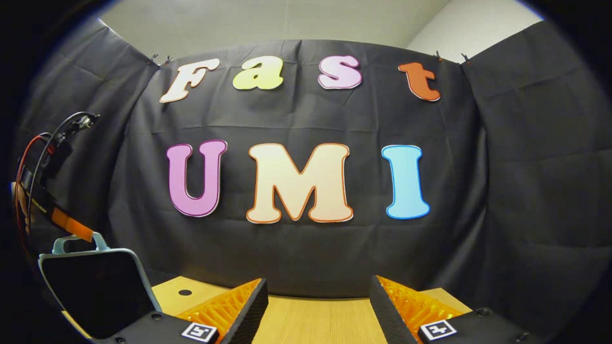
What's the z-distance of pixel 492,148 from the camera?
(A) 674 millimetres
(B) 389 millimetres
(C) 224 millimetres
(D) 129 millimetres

A

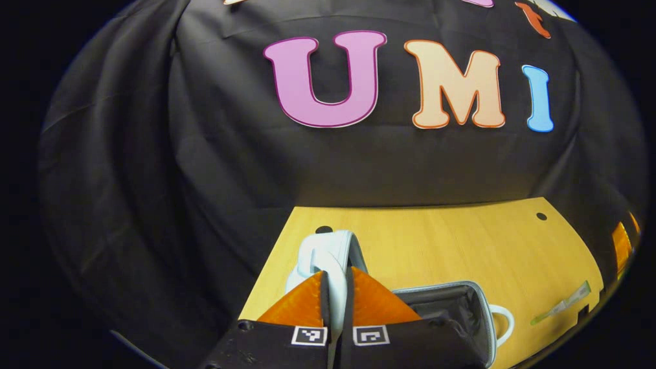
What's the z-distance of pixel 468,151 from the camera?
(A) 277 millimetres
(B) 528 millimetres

B

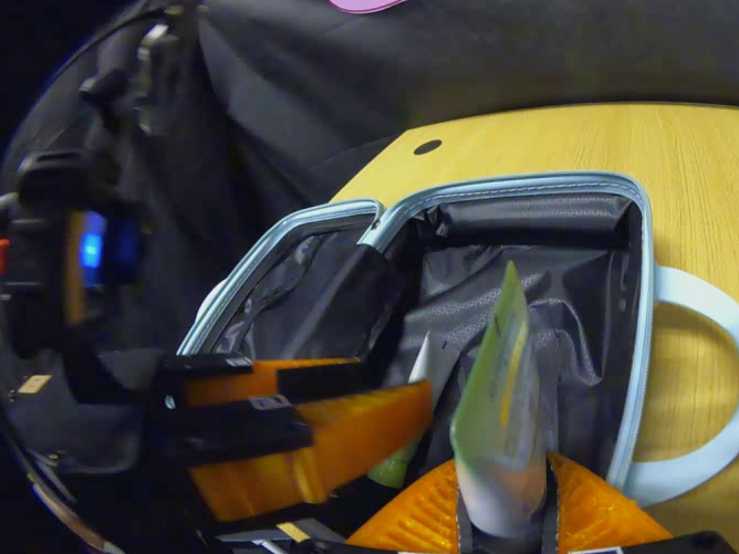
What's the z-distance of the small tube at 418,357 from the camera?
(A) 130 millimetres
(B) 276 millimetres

B

